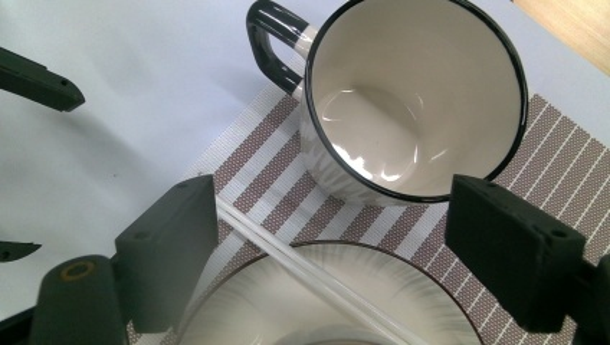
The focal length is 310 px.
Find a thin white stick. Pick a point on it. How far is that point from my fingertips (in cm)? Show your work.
Where the fingertips would meet: at (329, 190), depth ≈ 11.2 cm
Thin white stick: at (321, 282), depth ≈ 16.7 cm
Forward = object depth - fingertip depth = 16.7 - 11.2 = 5.5 cm
Right of the fingertips ≈ 0.0 cm
Down from the fingertips ≈ 5.3 cm
Total distance = √(forward² + right² + down²) = √(5.5² + 0.0² + 5.3²) = 7.6 cm
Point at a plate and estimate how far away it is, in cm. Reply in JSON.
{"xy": [261, 309], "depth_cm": 19.1}
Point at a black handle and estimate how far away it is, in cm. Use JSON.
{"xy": [269, 19], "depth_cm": 14.0}
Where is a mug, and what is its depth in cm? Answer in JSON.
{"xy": [409, 91], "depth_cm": 20.6}
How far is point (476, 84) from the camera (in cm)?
14.7
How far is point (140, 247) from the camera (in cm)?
6.2
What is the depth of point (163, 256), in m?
0.066
